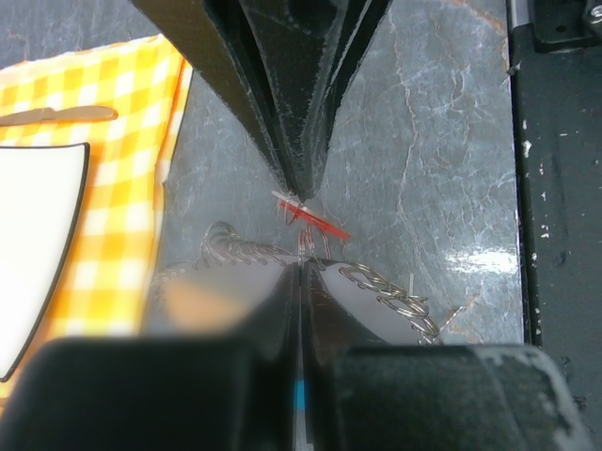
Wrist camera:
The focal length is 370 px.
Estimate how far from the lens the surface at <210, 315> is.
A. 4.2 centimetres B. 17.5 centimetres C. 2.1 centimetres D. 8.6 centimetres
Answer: B.
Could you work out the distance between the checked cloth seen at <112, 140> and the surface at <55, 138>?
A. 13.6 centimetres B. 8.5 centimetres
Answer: B.
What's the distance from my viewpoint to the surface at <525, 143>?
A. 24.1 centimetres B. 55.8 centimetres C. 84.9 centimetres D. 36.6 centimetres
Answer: A.
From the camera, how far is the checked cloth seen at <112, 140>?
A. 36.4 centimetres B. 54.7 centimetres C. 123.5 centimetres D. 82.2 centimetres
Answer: A.
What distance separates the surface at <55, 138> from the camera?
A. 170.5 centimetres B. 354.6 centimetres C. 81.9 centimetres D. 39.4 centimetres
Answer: D.
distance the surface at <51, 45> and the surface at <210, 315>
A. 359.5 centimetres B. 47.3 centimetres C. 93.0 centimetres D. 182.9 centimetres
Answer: B.
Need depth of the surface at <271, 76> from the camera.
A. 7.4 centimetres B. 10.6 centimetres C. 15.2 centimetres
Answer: A.
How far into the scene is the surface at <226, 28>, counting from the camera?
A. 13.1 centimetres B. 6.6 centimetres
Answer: B.
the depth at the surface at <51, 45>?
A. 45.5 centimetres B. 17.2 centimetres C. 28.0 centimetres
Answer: A.
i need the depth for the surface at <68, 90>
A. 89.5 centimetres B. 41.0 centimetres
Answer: B.
